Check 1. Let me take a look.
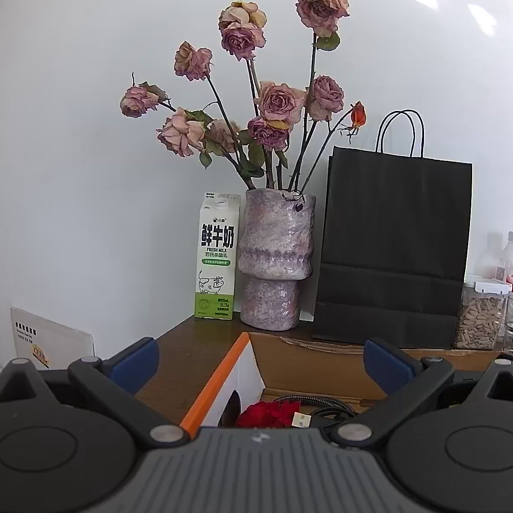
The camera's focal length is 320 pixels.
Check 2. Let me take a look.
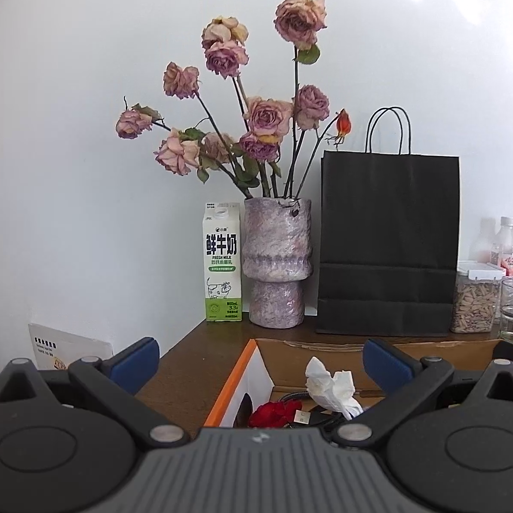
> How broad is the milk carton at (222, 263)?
7.0 centimeters
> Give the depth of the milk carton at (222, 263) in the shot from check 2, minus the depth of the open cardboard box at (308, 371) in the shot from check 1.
28.5 centimeters
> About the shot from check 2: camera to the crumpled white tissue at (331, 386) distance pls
23.3 centimeters
